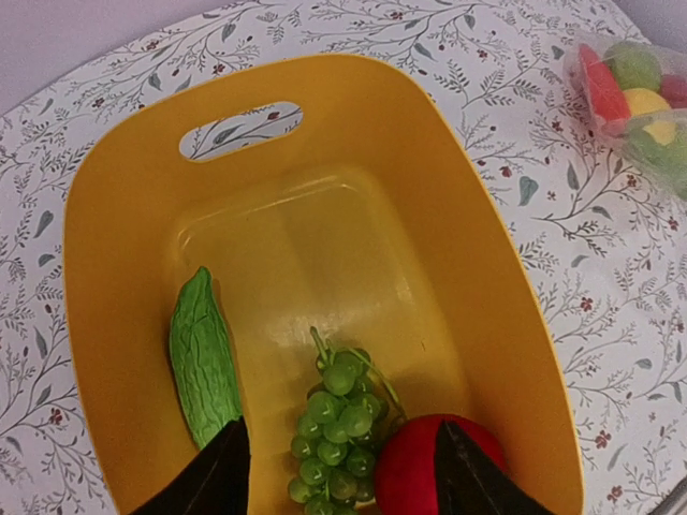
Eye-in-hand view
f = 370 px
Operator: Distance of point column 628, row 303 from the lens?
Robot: about 10.5 in
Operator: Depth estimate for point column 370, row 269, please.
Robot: about 10.5 in
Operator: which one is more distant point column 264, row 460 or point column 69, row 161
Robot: point column 69, row 161
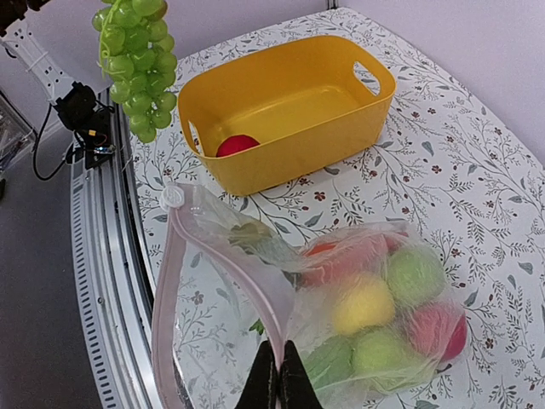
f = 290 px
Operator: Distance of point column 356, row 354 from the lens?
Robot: about 9.2 in
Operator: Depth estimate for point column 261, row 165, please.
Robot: about 14.6 in
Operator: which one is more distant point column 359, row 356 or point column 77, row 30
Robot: point column 77, row 30
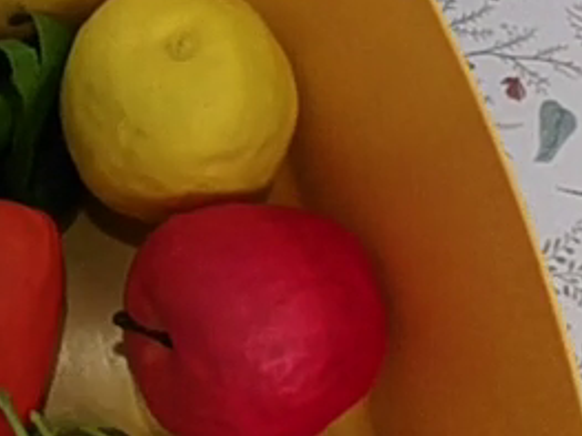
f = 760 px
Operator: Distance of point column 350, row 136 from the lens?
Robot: about 8.7 in
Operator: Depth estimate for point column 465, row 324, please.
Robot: about 7.4 in
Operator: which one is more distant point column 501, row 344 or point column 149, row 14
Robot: point column 149, row 14
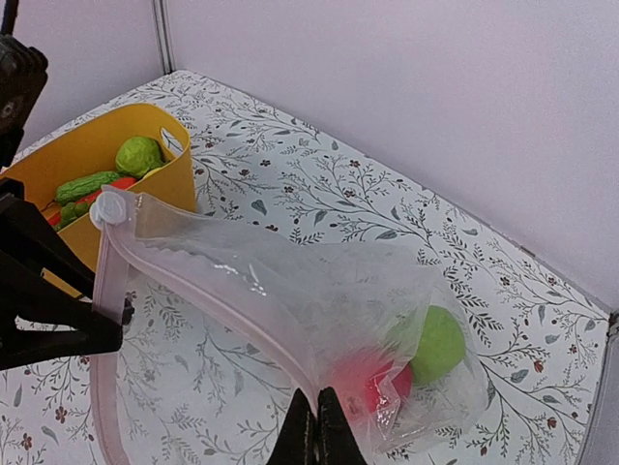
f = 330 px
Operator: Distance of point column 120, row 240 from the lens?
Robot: about 4.4 in
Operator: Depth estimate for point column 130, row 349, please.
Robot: about 12.2 in
